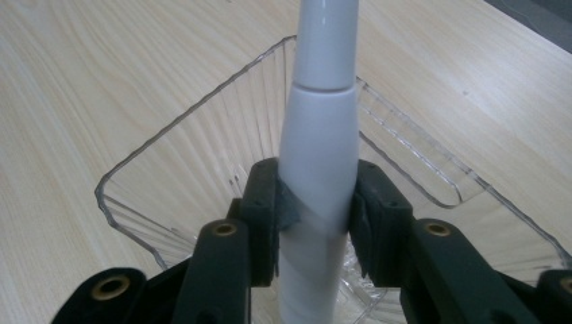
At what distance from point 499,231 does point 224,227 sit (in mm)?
207

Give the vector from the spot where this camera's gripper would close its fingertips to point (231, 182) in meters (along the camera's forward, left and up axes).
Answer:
(0.095, 0.047, -0.006)

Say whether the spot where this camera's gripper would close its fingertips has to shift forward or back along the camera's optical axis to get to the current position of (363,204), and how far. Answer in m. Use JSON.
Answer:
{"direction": "back", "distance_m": 0.027}

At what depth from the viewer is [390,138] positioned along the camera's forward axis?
0.227 m

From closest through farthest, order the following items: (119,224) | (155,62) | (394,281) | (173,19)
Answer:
(394,281), (119,224), (155,62), (173,19)

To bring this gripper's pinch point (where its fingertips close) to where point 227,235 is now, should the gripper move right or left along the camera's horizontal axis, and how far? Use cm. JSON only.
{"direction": "left", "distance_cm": 2.2}

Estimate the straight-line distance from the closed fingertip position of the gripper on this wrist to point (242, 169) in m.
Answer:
0.107

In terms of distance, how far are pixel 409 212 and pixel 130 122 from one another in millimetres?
218

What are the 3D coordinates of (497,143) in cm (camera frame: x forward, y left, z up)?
(22.8, -16.7, 1.5)

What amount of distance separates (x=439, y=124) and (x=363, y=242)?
0.620 feet

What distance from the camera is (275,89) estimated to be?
0.789 feet

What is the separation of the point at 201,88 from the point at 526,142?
0.264 m

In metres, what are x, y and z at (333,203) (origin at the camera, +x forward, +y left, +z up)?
(0.090, -0.015, -0.012)

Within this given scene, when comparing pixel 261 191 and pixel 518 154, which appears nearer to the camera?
pixel 261 191

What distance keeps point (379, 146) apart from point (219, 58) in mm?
156

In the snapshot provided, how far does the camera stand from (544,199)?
0.209 meters

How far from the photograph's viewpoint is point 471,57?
267 mm

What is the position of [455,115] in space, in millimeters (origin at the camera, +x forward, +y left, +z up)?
(238, -140, 39)

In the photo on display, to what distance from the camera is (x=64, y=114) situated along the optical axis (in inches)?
8.92

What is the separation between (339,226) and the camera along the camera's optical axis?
0.309 ft

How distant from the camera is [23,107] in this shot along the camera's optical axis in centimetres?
22.9

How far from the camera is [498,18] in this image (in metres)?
0.291

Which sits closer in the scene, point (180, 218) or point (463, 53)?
point (180, 218)

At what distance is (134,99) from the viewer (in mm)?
234

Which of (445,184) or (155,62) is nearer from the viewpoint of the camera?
(445,184)

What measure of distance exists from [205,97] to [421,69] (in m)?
0.189

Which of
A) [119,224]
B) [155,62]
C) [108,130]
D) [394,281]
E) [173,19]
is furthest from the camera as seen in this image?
[173,19]
